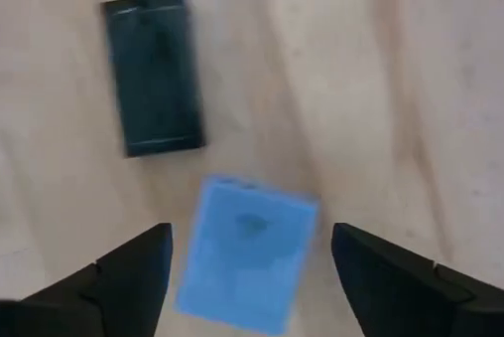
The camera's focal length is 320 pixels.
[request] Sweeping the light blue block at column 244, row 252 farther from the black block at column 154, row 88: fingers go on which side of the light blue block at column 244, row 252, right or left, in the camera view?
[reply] left
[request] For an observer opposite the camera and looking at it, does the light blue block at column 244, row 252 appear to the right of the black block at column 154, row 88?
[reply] no
